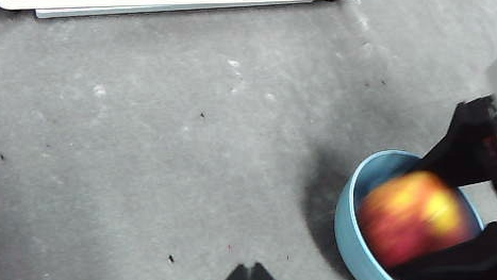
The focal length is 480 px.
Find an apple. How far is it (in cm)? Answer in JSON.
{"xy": [411, 217], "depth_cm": 33.5}
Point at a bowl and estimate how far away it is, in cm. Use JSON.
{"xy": [383, 165], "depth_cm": 36.8}
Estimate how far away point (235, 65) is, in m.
0.433
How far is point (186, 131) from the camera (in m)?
0.376
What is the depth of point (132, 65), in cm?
38.5
